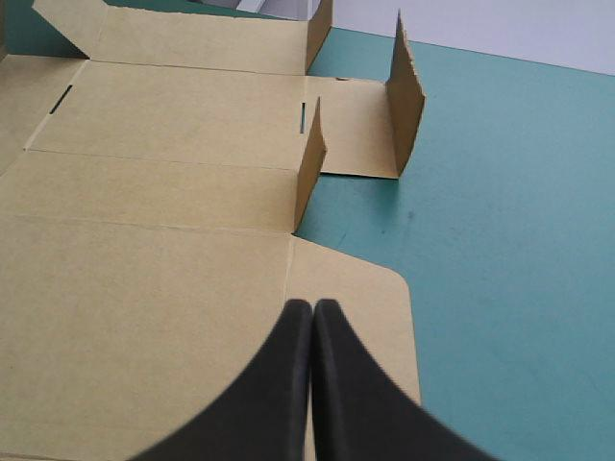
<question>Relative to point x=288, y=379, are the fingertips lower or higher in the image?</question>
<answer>higher</answer>
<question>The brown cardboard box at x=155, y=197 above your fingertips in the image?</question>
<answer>yes</answer>
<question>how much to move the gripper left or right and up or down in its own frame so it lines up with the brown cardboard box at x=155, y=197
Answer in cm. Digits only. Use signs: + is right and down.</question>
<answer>(-14.3, 7.4)</answer>
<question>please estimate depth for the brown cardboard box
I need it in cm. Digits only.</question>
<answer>44.5</answer>
